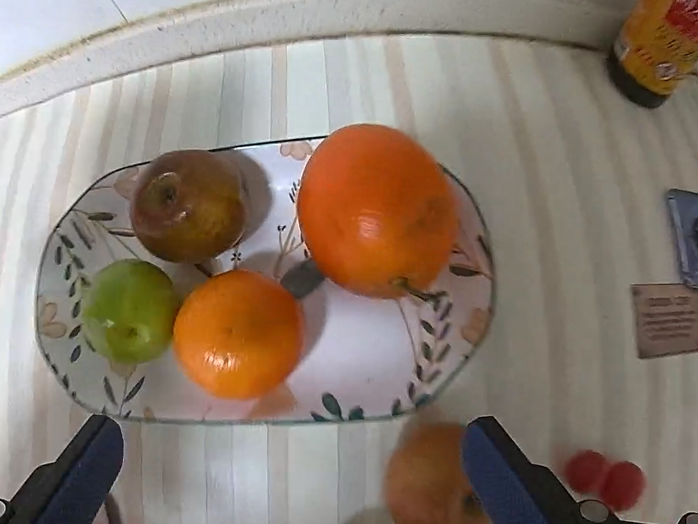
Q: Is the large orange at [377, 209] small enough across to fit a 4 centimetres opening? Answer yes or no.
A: no
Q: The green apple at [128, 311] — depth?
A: 20.7 centimetres
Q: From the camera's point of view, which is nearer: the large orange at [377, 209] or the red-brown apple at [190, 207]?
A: the large orange
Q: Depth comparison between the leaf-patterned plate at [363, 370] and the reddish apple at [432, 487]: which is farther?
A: the leaf-patterned plate
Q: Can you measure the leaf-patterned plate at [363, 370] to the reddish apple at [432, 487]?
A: 7.7 centimetres
